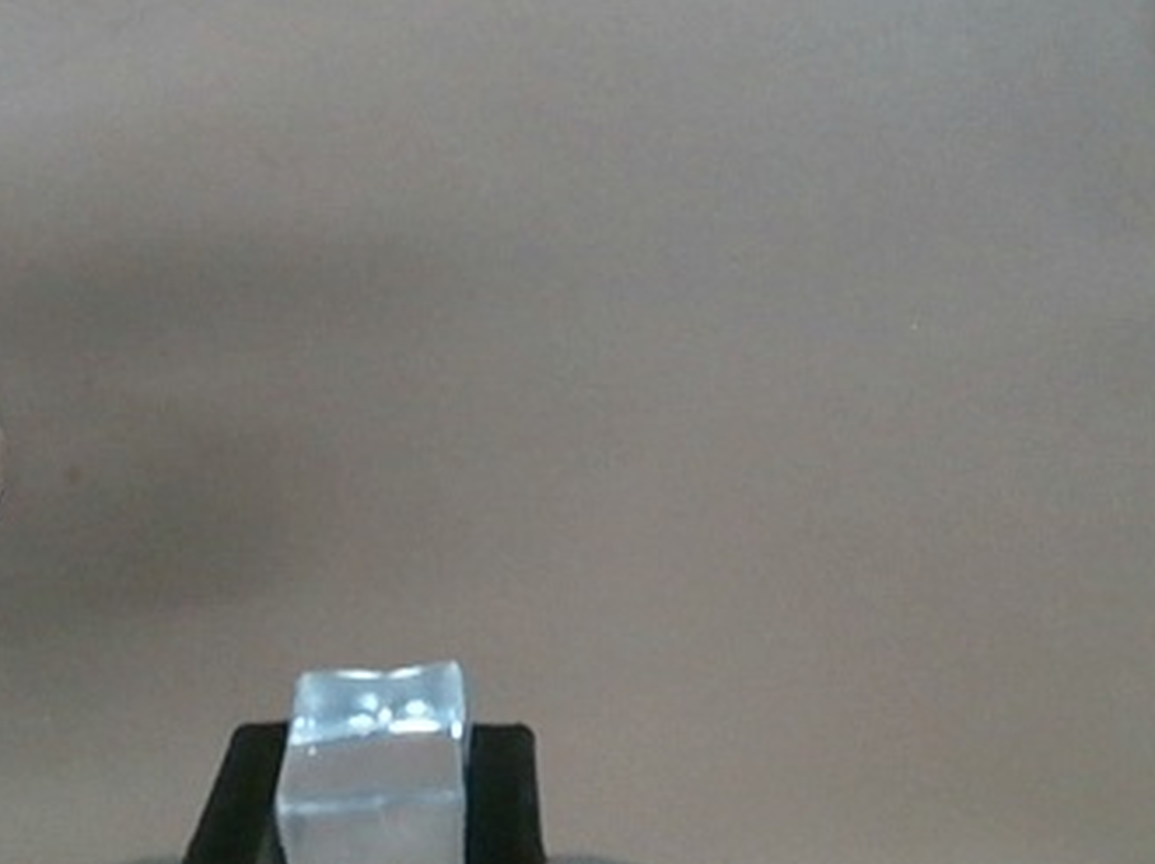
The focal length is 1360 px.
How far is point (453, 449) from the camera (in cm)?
46.4
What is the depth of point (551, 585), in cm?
47.2
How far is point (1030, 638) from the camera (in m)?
0.465
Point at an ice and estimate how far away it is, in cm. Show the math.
Location: (372, 757)
Edge pixels: (278, 811), (463, 811)
Size in pixels = 463 - 278 = 185 px
True size ≈ 1.9 cm
Depth = focal length * true size / size in pixels = 1360 * 1.9 / 185 = 14.0 cm
